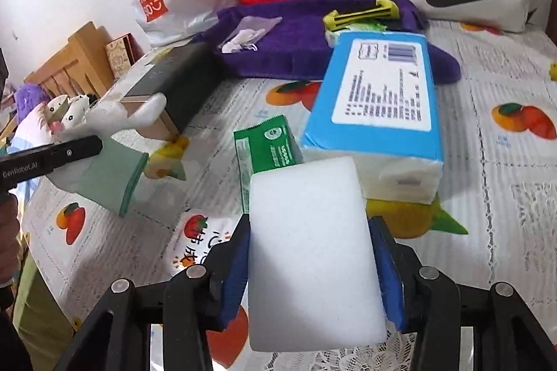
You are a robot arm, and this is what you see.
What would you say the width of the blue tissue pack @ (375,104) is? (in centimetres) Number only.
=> 8.4
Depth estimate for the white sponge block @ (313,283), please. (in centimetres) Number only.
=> 8.6
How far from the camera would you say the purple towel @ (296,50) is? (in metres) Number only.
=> 0.285
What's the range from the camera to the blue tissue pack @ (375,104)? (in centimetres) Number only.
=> 17.1
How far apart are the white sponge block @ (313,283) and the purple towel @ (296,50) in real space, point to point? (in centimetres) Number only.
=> 25.8
